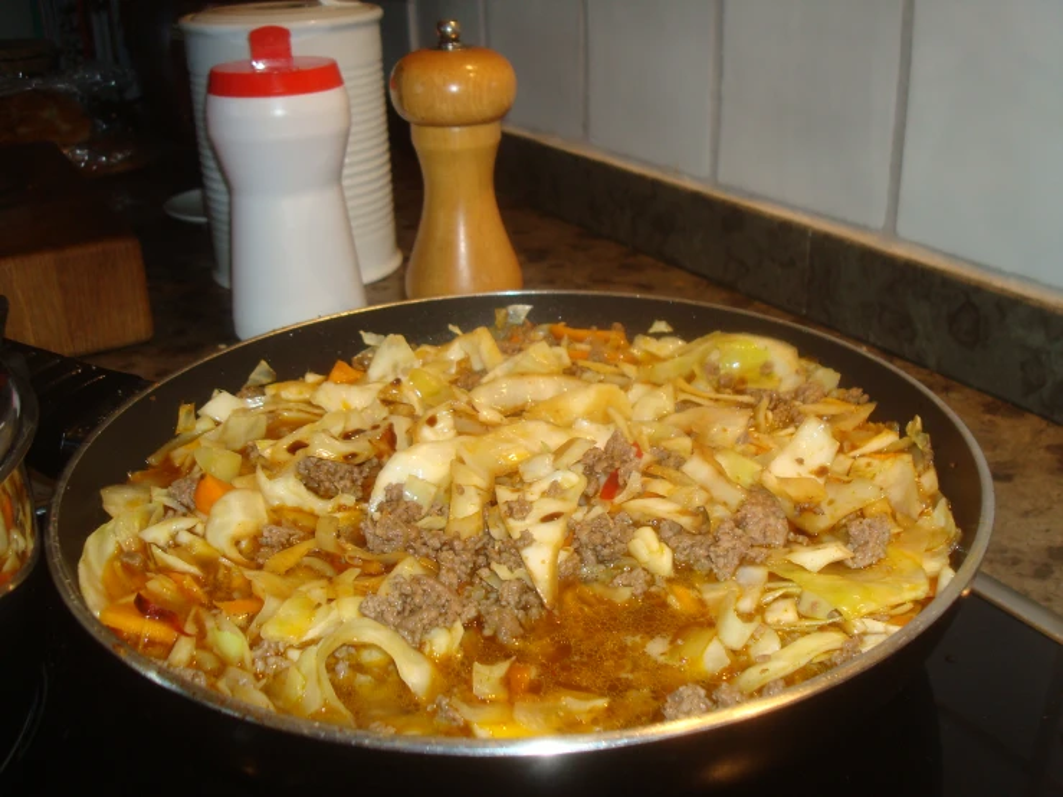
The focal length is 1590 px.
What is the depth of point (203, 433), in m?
0.663
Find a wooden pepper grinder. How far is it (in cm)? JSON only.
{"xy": [456, 164], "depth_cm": 77.0}
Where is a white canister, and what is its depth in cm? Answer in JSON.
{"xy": [284, 184], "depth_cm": 75.2}
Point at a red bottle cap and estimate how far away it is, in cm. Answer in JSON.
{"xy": [274, 69], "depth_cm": 72.8}
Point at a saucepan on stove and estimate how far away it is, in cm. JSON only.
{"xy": [521, 753], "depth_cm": 47.0}
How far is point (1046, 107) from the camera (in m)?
0.668
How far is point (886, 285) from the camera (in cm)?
76.2
